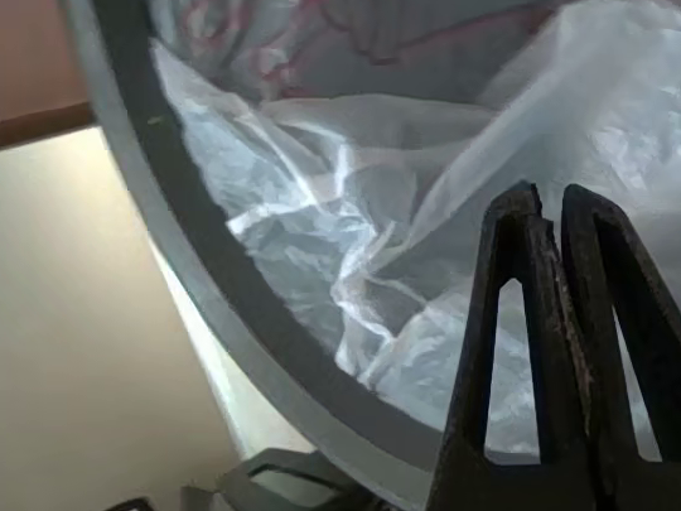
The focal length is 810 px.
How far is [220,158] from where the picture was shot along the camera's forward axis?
0.294 m

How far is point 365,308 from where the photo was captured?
273mm

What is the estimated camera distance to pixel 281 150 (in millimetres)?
278

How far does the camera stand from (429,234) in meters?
0.272

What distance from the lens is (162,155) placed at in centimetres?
29.2

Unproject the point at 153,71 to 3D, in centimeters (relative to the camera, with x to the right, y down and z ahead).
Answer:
(-6.2, -6.3, 28.9)

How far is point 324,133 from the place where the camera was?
0.892ft

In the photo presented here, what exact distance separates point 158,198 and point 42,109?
1.635 ft

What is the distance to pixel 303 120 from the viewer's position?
275mm

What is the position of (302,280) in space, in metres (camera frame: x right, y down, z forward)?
(-0.013, 0.009, 0.294)

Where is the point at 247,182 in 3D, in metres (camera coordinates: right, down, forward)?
(-0.031, -0.026, 0.294)

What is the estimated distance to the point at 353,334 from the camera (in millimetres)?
277

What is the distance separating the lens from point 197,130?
292mm
